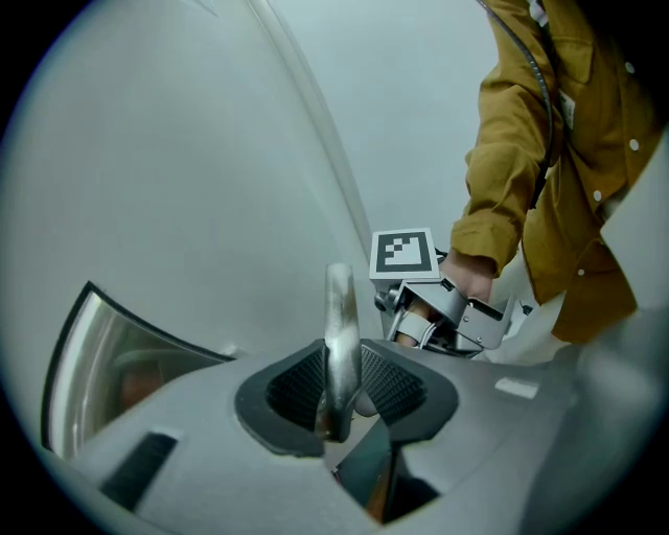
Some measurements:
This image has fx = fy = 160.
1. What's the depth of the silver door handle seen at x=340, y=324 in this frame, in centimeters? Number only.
11.2
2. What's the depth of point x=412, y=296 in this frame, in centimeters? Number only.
12.8
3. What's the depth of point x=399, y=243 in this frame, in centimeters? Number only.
14.9
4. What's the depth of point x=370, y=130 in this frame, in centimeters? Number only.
55.0
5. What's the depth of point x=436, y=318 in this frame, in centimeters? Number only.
11.7
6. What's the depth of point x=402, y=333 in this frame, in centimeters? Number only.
11.6
